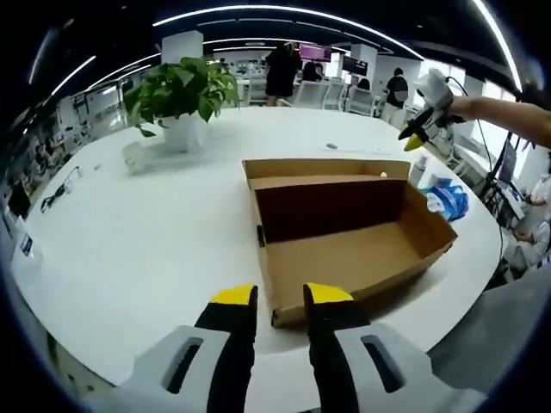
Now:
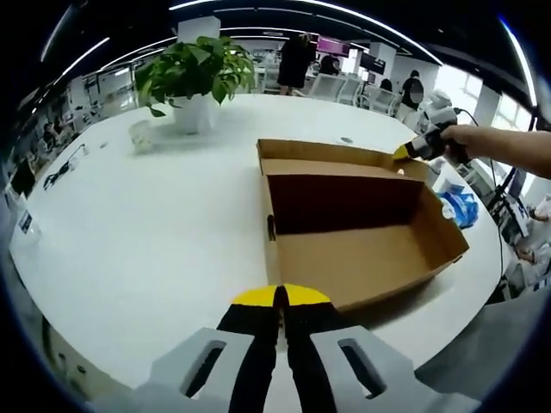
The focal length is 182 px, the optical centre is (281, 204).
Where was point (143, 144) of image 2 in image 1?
[136, 164]
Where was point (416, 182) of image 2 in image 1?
[398, 181]
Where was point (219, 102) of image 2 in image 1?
[206, 120]
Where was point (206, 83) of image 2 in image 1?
[192, 102]
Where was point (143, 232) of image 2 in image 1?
[143, 249]
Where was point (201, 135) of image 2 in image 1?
[190, 153]
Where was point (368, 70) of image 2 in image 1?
[351, 72]
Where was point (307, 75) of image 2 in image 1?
[294, 83]
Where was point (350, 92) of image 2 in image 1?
[335, 96]
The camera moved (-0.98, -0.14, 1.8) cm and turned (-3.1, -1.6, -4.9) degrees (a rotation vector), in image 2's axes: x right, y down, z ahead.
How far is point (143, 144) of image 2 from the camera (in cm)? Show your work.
Match in image 1: (136, 164)
Lens distortion: too large to triangulate
Depth ≈ 37.8 cm
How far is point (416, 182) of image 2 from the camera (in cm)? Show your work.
Match in image 1: (398, 181)
Lens distortion: too large to triangulate
Depth ≈ 25.3 cm
